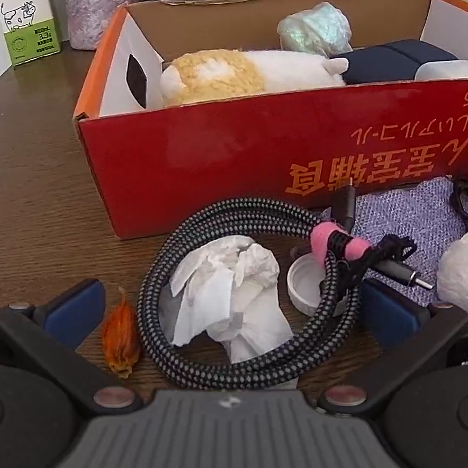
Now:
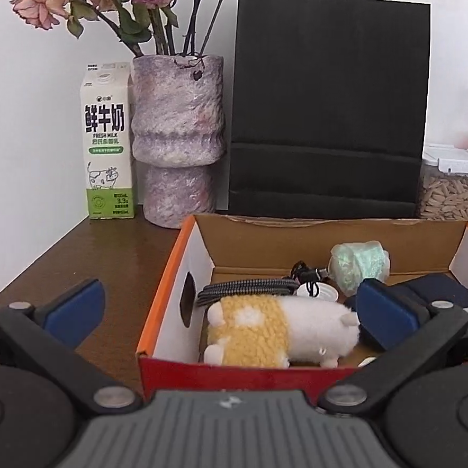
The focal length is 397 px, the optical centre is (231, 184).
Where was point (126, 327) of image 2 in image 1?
[68, 143]
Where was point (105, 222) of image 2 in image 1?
[30, 63]
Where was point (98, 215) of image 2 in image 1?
[22, 59]
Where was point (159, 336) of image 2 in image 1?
[103, 102]
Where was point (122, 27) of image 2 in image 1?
out of view
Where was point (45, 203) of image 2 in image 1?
out of view
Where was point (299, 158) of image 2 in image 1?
out of view
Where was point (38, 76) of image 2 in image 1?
out of view
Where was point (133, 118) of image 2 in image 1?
out of view
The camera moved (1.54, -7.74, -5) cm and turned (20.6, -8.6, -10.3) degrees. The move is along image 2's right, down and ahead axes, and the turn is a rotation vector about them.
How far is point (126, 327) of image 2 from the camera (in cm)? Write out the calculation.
Same point in image 1: (68, 143)
Lens distortion: too large to triangulate
Estimated depth ≈ 34.2 cm
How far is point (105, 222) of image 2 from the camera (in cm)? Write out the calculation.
Same point in image 1: (30, 63)
Lens distortion: too large to triangulate
Estimated depth ≈ 57.7 cm
